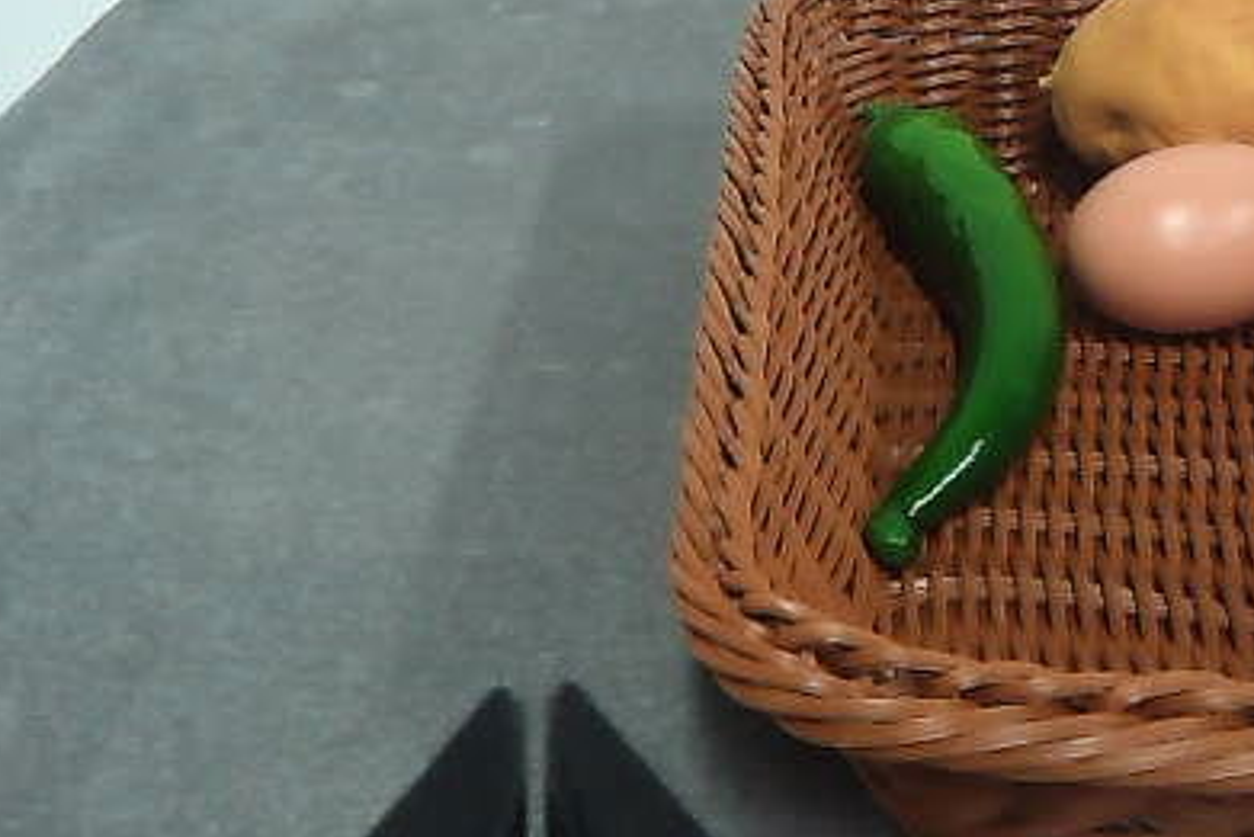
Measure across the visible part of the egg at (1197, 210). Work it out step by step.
Real span: about 4.3 cm
Edge pixels: (1197, 145), (1197, 331)
Apparent span = 331 - 145 = 186 px
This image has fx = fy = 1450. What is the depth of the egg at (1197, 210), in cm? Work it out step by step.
Depth = focal length * real span / apparent span = 1450 * 4.3 / 186 = 33.5 cm
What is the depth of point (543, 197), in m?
0.461
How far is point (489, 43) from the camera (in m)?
0.585
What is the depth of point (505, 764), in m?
0.106
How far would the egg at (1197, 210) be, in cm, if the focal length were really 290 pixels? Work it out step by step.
Depth = focal length * real span / apparent span = 290 * 4.3 / 186 = 6.7 cm
